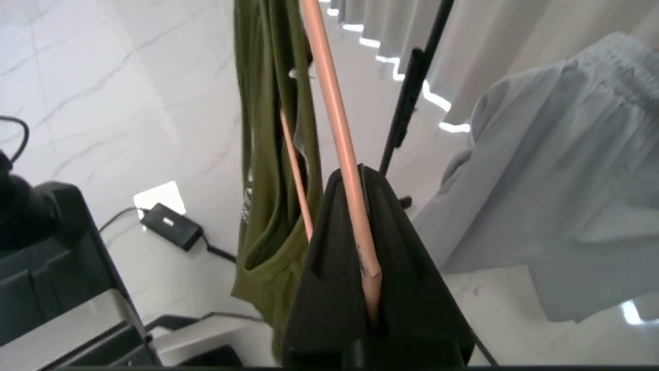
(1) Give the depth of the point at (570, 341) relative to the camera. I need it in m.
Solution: 1.073
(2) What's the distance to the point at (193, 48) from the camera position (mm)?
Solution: 1767
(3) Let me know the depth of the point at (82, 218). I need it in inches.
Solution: 19.0
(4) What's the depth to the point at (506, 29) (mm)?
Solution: 1151
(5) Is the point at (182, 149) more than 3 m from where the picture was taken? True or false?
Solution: False
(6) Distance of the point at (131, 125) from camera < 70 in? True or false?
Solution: True
